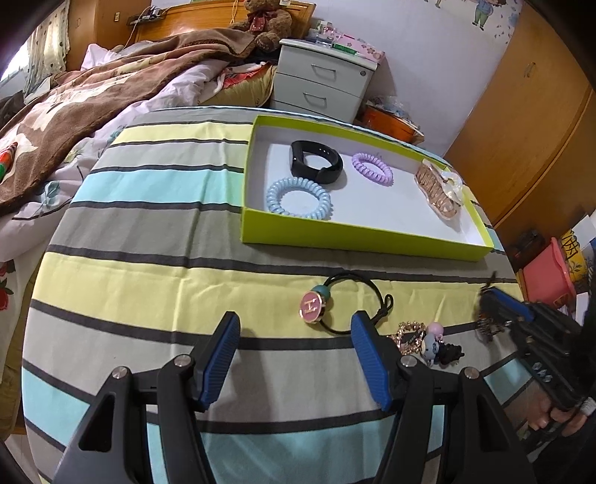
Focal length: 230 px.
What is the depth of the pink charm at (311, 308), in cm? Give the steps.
Actual size ≈ 2.0 cm
Edge pixels: (309, 323), (315, 291)
Size in the image = √((315 − 309)² + (323 − 291)²) = 33 px
Depth = focal length × actual size ÷ size in the image = 230 × 2.0 ÷ 33 = 13.9 cm
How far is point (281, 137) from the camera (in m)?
0.233
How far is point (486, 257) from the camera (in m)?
0.231
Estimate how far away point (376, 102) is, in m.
1.006
